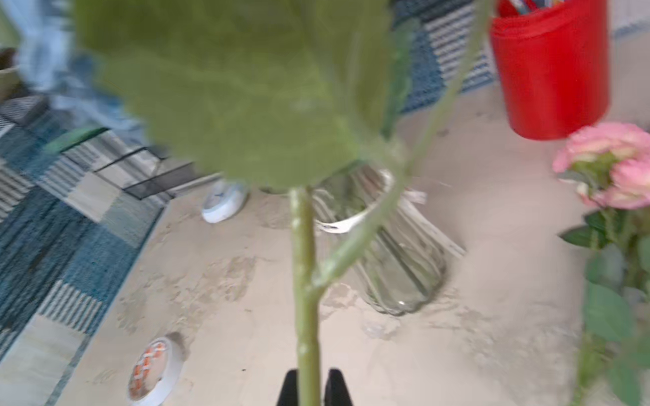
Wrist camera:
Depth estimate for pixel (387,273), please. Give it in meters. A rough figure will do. 0.33m
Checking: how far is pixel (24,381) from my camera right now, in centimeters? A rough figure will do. 66cm
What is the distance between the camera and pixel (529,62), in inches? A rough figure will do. 13in
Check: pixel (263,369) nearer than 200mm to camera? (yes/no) no
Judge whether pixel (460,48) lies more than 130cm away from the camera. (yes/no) no
